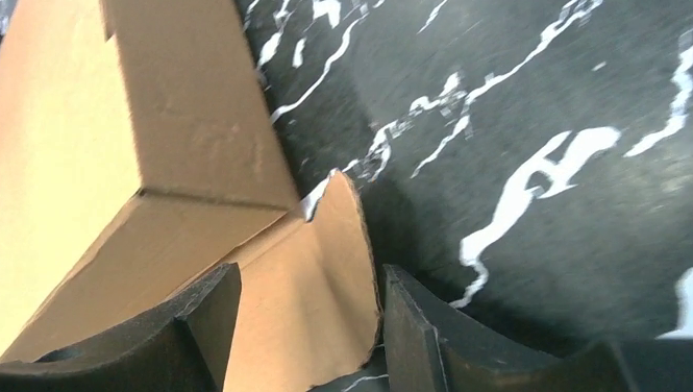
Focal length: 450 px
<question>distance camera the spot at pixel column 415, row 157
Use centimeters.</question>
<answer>15.2 cm</answer>
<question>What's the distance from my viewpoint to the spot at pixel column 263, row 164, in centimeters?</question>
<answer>17.4 cm</answer>
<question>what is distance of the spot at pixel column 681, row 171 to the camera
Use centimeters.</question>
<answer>10.8 cm</answer>
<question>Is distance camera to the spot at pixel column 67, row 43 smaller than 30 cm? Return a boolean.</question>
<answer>true</answer>
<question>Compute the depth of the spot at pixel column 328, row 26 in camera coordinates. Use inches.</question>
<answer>7.2 in</answer>
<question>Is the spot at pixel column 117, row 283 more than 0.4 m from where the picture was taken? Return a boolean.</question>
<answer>false</answer>
